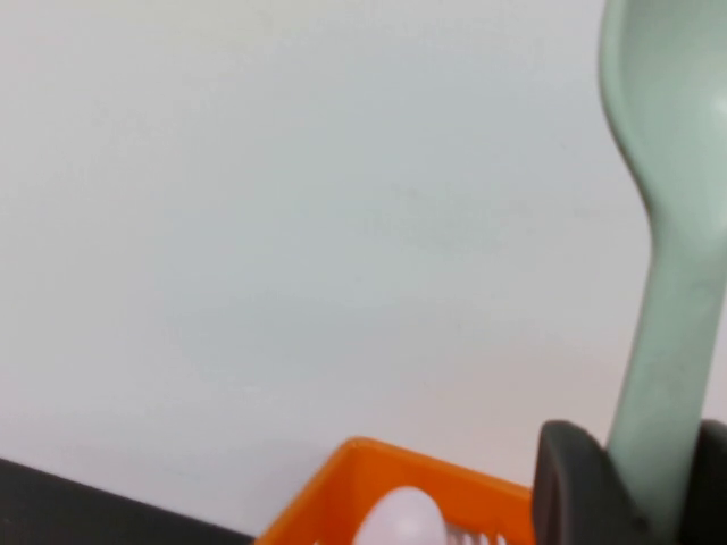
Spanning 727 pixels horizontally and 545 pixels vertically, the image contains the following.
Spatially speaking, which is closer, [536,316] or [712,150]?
[712,150]

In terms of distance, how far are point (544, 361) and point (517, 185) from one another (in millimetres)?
80

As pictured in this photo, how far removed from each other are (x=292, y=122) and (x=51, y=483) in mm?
262

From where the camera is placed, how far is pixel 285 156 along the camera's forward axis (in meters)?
0.31

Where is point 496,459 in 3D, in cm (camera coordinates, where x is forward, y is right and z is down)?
(32.6, 6.8, 8.5)

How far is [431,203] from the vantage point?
11.71 inches

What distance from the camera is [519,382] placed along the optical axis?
0.31m

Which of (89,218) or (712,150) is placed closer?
(712,150)

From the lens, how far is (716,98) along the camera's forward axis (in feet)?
0.40

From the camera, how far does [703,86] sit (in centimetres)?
12.1

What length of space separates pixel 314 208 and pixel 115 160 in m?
0.11

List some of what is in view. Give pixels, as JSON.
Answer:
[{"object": "pale green spoon", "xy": [670, 227]}]

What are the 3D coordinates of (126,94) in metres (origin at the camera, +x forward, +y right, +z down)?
(0.328, -0.108, -0.088)

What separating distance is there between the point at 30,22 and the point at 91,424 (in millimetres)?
221

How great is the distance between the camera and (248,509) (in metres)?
0.39

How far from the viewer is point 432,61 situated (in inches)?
11.02

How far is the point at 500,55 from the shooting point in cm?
27.1

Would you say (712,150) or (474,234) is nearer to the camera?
(712,150)
